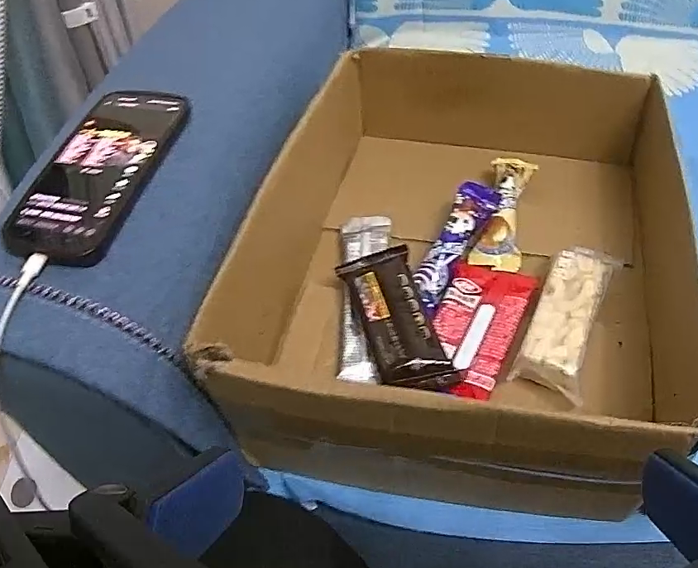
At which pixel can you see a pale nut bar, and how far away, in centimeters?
[566,315], 40.1 centimeters

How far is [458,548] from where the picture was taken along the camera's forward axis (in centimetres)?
36.9

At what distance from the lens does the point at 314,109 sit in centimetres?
47.7

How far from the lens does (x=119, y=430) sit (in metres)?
0.34

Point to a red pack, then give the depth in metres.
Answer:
(488, 327), 0.427 metres

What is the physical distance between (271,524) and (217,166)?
245mm

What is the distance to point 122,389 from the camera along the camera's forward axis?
317 millimetres

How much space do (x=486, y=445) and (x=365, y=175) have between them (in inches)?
12.65

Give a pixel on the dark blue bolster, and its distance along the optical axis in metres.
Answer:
(231,25), 0.552 metres

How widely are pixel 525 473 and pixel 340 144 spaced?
1.117 ft

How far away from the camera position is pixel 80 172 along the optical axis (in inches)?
14.89

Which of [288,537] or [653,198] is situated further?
[653,198]

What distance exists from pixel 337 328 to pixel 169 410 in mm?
159

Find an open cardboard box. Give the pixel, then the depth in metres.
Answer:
(265,215), 0.421 metres

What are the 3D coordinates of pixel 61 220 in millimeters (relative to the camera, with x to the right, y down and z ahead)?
(-179, -39, 350)

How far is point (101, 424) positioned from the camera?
1.117 feet

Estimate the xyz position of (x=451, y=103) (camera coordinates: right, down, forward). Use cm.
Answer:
(9.2, -17.0, 55.2)

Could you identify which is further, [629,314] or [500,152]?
[500,152]

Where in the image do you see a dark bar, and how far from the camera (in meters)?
(393,323), 0.420 meters

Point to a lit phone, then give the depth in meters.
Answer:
[99, 174], 0.378 meters

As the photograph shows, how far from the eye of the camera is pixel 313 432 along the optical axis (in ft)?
1.17

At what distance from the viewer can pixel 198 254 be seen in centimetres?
38.4

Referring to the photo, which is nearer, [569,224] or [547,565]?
[547,565]
